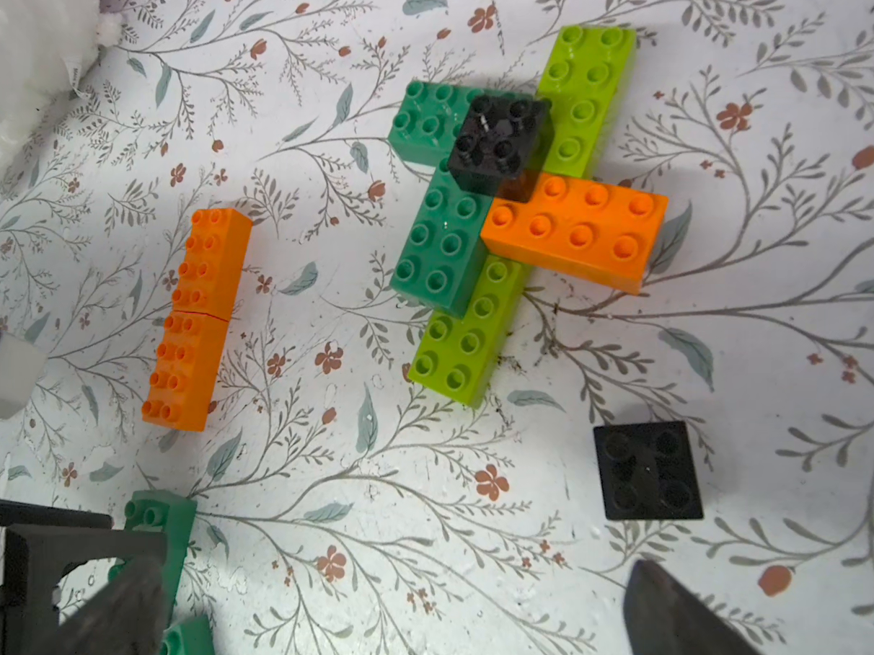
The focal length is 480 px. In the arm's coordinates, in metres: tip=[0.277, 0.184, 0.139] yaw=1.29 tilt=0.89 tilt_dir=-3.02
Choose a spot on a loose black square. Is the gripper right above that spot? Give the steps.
Loose black square: pixel (650, 469)
Going straight down, the gripper lands at: (529, 539)
Error right in the image ≈ 0.050 m
Error up in the image ≈ 0.026 m
Image right, in the arm's axes = (cos(yaw), sin(yaw)) = (cos(1.29), sin(1.29)) = (0.277, 0.961)
Image up, in the arm's axes = (-sin(yaw), cos(yaw)) = (-0.961, 0.277)
Move = error right × image right + error up × image up = 0.050 × (0.277, 0.961) + 0.026 × (-0.961, 0.277) = (-0.011, 0.055) m
Goal = tip + move = (0.277, 0.184) + (-0.011, 0.055) = (0.266, 0.239) m
Distance to move = √((-0.011)² + 0.055²) = 0.056 m
Lined up (within 0.02 m)? 0.056 ≥ 0.02, so no
